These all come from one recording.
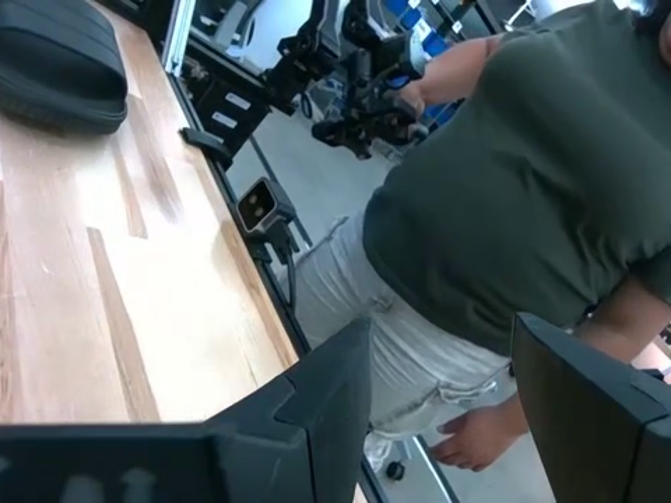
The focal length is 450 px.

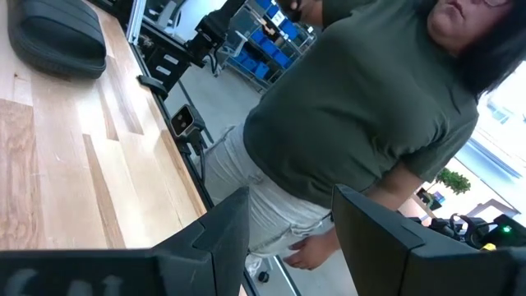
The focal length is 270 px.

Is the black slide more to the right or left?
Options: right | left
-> left
